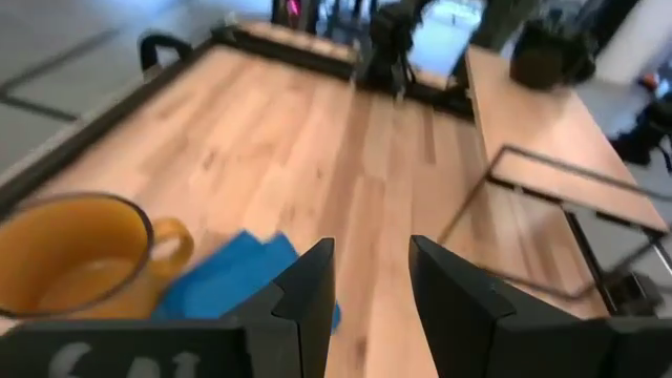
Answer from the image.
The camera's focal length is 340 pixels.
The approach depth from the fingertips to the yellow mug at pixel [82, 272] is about 18.0 centimetres.
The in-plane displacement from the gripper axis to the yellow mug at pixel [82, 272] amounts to 25.7 centimetres to the left and 12.7 centimetres down.
